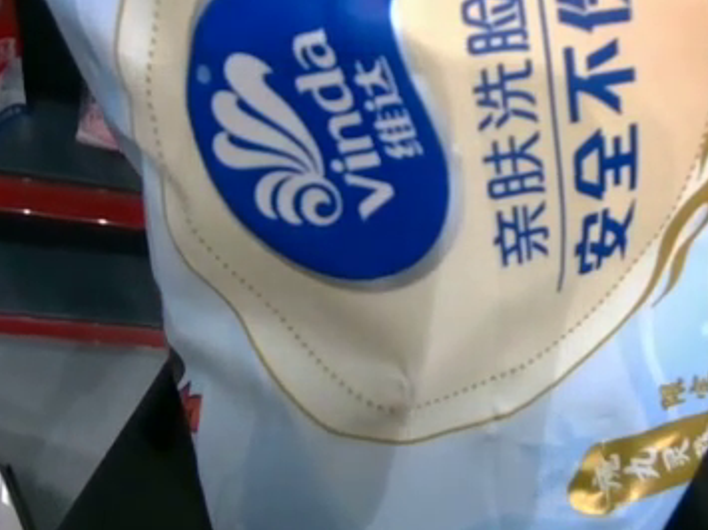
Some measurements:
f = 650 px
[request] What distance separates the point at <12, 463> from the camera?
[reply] 99.9 cm
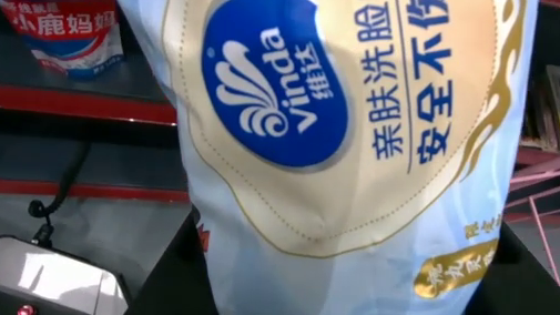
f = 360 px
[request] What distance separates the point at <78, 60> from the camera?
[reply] 61.1 cm
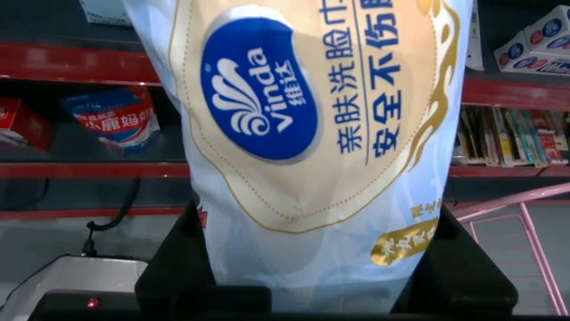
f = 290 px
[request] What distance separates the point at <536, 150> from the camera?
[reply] 88.0 cm
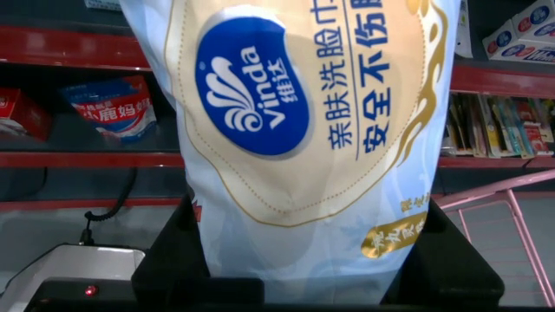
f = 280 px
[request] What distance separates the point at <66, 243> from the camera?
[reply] 89.7 cm
